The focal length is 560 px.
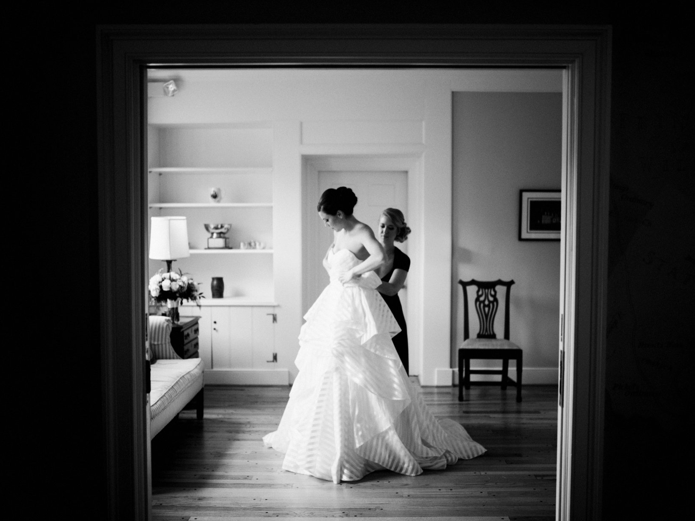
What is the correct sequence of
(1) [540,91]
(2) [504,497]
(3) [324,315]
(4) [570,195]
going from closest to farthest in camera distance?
(4) [570,195] → (2) [504,497] → (3) [324,315] → (1) [540,91]

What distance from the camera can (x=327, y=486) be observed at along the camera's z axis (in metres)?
3.04

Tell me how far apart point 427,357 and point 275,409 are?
1540 mm

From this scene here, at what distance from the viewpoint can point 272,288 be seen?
573 centimetres

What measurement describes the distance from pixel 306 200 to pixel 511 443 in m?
2.95

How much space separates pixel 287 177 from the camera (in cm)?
524

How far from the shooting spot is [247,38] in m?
1.79

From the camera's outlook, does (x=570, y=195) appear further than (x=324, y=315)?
No

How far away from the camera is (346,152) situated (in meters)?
5.24

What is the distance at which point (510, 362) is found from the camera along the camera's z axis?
5.51 metres

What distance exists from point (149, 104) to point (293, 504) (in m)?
4.02

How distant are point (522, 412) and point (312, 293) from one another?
2.30m

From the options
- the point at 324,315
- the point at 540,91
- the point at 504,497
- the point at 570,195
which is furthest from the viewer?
the point at 540,91

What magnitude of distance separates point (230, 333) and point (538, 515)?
336 centimetres

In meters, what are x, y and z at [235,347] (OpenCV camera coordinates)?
(-1.05, 0.82, 5.34)

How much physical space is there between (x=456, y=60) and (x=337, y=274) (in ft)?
6.06

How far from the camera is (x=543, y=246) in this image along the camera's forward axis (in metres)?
5.28

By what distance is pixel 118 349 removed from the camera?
185 cm

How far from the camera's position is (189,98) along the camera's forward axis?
5.30 meters

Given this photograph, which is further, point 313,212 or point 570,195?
point 313,212

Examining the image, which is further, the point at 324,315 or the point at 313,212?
the point at 313,212

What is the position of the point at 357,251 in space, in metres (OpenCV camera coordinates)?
(0.06, -0.05, 3.45)

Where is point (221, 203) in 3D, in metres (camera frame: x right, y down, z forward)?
(-1.22, -0.55, 5.50)
